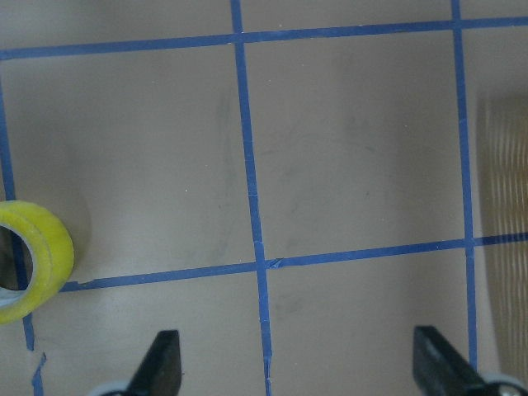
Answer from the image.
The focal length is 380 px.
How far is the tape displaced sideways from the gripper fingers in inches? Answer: left 8.5 inches
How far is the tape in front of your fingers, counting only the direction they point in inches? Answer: 7.5 inches
